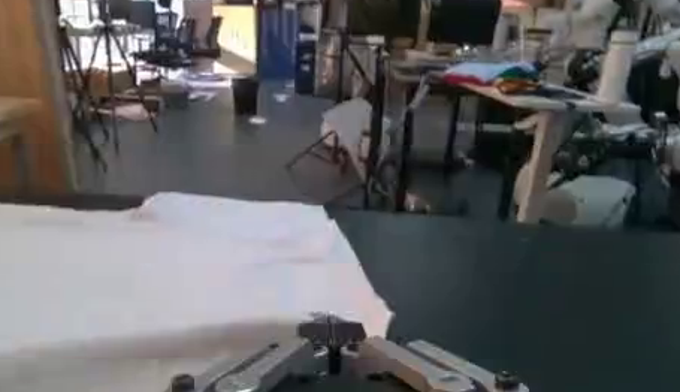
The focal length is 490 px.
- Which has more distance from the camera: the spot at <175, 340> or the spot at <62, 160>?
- the spot at <62, 160>
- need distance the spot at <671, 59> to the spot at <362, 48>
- roughly 2.38 m
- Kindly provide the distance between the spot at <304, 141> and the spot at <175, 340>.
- ~4.11 m
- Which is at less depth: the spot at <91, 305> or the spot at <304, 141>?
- Pretty sure it's the spot at <91, 305>.
